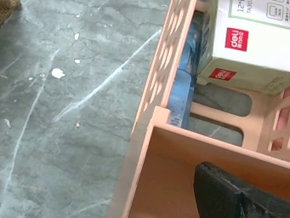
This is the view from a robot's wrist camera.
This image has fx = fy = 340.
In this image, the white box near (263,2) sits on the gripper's right.
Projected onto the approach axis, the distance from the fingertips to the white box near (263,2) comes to 9.5 cm.
